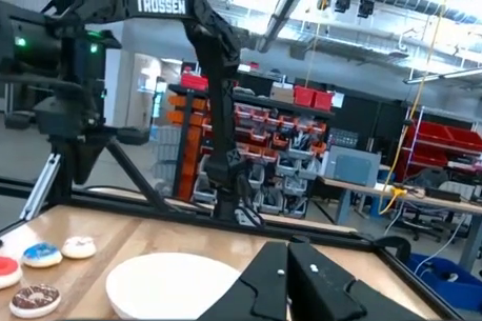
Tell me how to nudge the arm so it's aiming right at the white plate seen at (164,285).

13.8 centimeters left, then 24.1 centimeters down

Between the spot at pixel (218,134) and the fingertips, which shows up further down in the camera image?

the fingertips

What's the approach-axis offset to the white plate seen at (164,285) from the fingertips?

31.0 centimeters

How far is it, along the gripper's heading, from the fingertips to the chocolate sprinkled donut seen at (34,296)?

22.4 centimeters

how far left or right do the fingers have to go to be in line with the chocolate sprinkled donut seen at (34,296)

26.3 centimeters left

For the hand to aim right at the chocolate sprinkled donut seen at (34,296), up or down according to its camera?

down

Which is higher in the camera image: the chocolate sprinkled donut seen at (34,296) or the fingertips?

the fingertips

